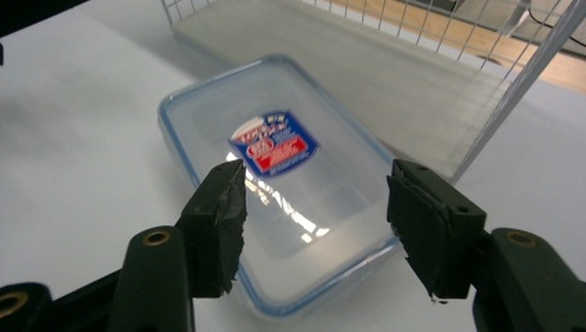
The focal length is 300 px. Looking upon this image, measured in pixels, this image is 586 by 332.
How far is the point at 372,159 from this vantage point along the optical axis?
0.199m

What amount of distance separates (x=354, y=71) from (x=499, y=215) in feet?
0.647

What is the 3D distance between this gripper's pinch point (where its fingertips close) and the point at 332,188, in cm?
7.9

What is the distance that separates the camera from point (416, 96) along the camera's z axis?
0.307 m

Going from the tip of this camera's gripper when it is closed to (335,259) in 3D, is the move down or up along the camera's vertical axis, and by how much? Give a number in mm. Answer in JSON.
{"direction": "down", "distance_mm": 45}

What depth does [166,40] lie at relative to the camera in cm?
40.5

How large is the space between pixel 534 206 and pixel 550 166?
0.165 ft

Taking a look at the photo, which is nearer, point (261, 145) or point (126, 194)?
point (261, 145)

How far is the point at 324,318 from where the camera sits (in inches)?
8.29

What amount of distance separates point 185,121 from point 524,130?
316mm

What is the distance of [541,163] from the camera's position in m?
0.272

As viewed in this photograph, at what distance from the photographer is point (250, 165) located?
200 millimetres

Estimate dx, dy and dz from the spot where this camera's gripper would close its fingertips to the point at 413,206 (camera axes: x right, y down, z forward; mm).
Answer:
(26, 5, -27)

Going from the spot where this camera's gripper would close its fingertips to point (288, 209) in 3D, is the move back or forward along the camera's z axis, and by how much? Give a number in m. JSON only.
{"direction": "forward", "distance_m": 0.070}

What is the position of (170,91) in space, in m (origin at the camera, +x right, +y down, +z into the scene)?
(-0.142, -0.086, 0.348)

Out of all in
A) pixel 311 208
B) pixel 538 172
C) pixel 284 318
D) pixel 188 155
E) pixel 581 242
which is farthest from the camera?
pixel 538 172

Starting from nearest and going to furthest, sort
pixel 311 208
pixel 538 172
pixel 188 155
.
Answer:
pixel 311 208 → pixel 188 155 → pixel 538 172

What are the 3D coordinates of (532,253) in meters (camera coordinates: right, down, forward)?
(0.049, 0.018, 0.061)

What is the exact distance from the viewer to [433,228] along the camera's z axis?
76mm

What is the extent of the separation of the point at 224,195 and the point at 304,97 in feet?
0.545

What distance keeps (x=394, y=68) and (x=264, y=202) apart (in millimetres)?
235

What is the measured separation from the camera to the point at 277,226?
17.7cm

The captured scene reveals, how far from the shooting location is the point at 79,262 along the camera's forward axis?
240mm

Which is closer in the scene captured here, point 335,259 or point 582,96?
point 335,259

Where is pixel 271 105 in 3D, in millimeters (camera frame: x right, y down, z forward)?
(-16, -46, 230)

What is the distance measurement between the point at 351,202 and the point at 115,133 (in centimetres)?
26.4

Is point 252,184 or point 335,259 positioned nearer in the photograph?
point 335,259
